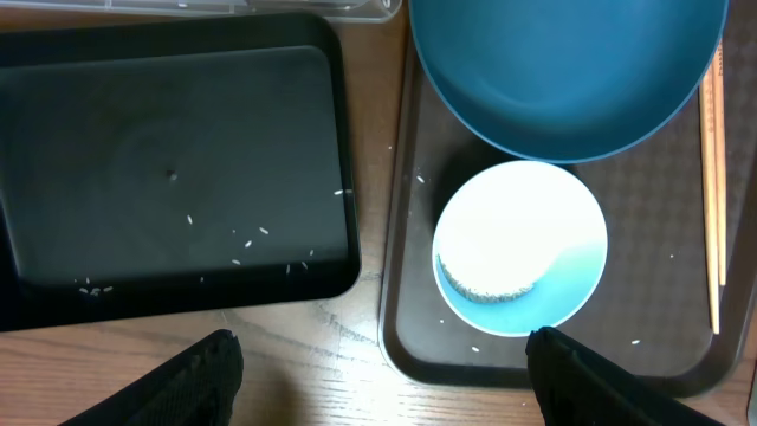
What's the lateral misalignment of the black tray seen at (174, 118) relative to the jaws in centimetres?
Left by 15.0 centimetres

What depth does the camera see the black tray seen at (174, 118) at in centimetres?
27.8 centimetres

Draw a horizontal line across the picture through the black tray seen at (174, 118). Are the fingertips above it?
No

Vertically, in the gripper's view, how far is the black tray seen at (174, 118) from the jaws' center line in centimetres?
Up by 1.2 centimetres

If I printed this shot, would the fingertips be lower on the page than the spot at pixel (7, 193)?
Yes

